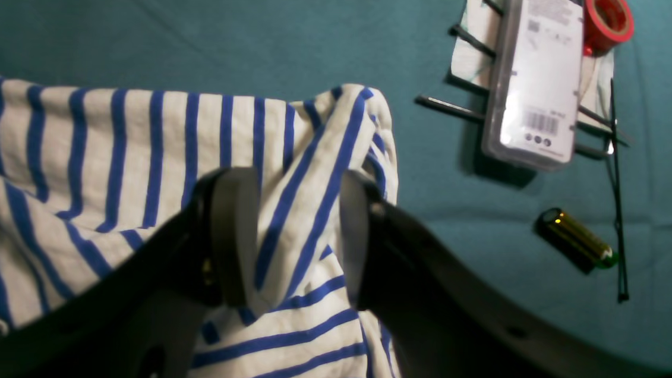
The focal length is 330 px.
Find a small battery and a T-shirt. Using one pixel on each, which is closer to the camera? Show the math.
Small battery: pixel (571, 238), depth ≈ 20.1 cm
T-shirt: pixel (296, 221), depth ≈ 14.0 cm
Depths: 14.0 < 20.1
Answer: T-shirt
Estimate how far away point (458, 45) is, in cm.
21.1
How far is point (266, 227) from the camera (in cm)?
14.1
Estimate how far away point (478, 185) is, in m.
0.20
